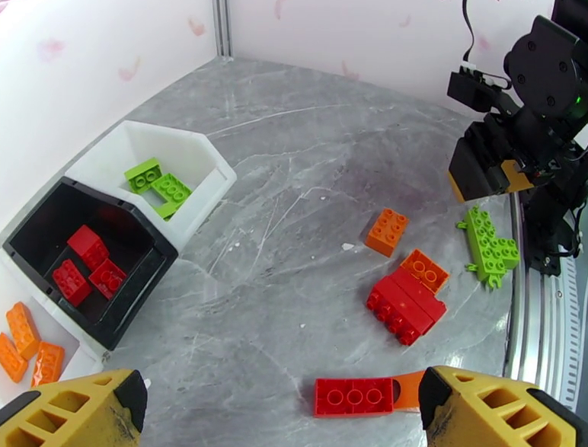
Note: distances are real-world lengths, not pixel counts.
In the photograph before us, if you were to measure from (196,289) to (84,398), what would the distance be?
0.25 m

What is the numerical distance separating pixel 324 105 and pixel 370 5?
0.28m

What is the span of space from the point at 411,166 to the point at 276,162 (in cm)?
19.5

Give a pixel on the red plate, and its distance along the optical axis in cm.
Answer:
(353, 395), 22.6 cm

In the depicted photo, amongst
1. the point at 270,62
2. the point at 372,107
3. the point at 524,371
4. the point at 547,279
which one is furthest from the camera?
the point at 270,62

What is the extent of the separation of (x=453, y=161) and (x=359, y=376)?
0.708ft

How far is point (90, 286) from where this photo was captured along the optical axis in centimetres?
29.2

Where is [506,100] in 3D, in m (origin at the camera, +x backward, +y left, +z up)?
(-0.240, -0.211, 0.122)

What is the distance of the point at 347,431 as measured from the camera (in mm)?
220

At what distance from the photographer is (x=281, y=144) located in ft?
1.51

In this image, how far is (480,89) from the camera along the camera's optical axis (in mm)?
256

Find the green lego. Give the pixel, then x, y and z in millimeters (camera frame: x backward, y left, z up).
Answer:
(489, 247), at (-322, -232, -26)

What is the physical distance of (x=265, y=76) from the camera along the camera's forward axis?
2.067ft

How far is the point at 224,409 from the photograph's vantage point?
23.0cm

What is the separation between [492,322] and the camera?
279 millimetres

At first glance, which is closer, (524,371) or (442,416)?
(442,416)

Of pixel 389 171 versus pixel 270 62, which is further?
pixel 270 62

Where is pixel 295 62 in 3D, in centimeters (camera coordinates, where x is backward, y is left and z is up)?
(-71.7, -0.5, 40.2)

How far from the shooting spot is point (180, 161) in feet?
1.24
